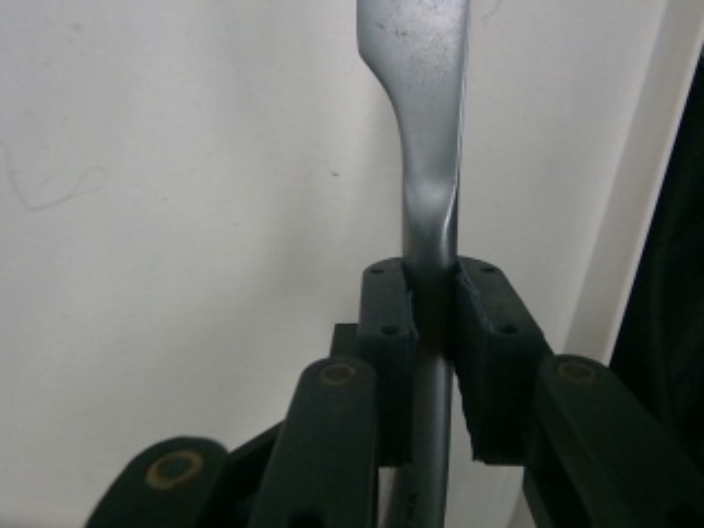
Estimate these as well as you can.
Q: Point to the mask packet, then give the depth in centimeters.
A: no mask packet visible
